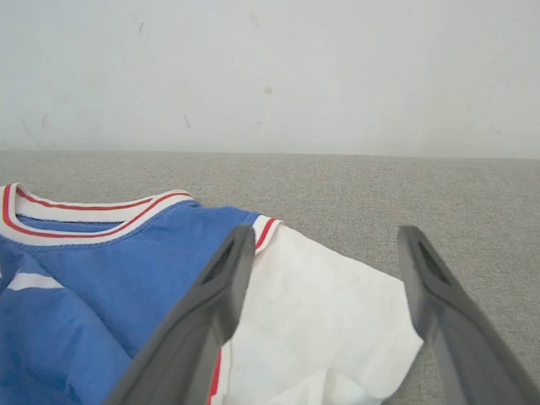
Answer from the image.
1. I need the depth offset of the point at [445, 123] relative to the point at [390, 196], please. I need it in inches.
Looks like 5.7 in.
2. Is the distance from the camera to the point at [429, 18] greater than the distance to the point at [315, 210]?
yes
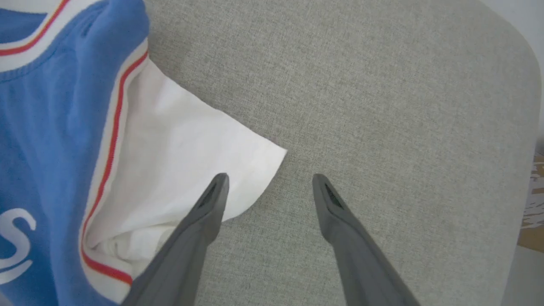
3. Is the distance from the camera to the point at [398, 162] greater than the distance to the point at [40, 279]?
yes
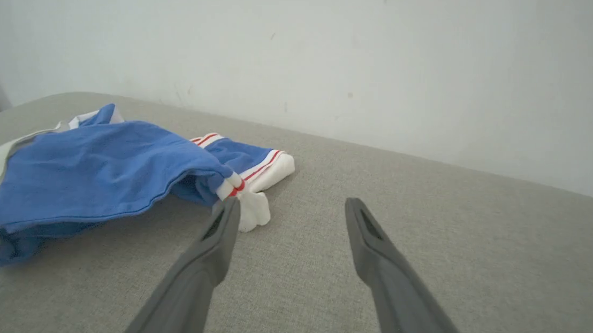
4. Is the distance from the camera to the point at [9, 27] greater than the distance to the point at [258, 296]?
yes
